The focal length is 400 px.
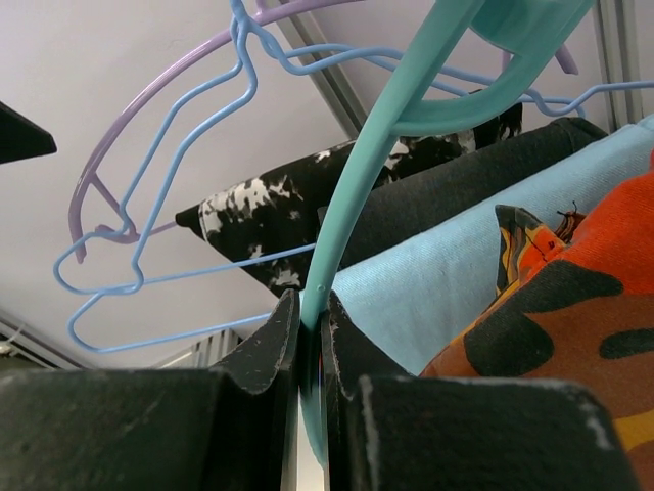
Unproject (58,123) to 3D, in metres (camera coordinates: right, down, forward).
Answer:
(-0.348, -0.163, 0.514)

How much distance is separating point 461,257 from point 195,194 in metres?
0.463

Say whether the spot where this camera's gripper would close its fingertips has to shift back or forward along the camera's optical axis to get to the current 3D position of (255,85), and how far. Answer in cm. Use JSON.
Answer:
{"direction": "forward", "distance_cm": 3.7}

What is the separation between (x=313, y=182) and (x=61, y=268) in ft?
1.784

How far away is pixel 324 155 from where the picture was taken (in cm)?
30.3

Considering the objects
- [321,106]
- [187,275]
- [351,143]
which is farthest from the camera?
[187,275]

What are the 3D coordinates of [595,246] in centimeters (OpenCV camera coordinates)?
(7.7, -0.1, 11.4)

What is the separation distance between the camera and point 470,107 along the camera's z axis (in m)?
0.082

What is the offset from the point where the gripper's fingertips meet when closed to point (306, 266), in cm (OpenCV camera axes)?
(-1.4, -0.5, 19.0)

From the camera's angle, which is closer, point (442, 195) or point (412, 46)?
point (412, 46)

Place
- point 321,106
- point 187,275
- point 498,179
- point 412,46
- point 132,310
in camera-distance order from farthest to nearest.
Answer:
point 132,310
point 187,275
point 321,106
point 498,179
point 412,46

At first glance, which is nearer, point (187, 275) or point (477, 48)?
point (477, 48)

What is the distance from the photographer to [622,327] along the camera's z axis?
115 mm

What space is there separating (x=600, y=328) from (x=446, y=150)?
207 millimetres

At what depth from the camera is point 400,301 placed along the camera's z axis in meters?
0.239

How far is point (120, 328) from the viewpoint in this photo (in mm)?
729

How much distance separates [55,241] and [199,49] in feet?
1.673

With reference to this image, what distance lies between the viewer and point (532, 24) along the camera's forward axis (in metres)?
0.076

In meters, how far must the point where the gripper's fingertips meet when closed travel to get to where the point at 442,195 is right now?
0.156

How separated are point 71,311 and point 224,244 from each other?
53.7 centimetres

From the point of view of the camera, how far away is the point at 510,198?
228 mm

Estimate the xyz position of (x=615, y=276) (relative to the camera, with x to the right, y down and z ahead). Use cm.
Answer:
(8.1, 0.8, 11.2)

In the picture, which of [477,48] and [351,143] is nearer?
[351,143]

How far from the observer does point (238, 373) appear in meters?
0.080

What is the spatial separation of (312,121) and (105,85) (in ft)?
0.865

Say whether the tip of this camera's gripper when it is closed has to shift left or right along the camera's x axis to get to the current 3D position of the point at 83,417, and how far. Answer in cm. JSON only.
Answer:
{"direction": "left", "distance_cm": 1.6}

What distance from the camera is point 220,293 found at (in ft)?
2.322
